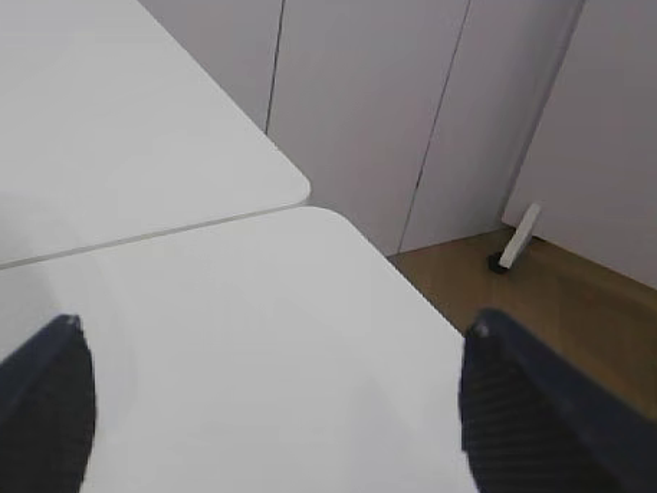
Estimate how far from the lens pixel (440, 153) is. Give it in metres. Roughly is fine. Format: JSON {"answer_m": 1.55}
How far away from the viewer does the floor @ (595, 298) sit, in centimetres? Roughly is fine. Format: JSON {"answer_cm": 164}
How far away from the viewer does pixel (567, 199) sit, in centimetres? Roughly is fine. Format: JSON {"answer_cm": 161}
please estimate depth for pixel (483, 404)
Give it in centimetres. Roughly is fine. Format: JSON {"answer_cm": 11}
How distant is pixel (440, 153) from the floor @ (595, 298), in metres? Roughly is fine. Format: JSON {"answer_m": 0.48}
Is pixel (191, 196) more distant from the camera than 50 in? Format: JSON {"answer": false}
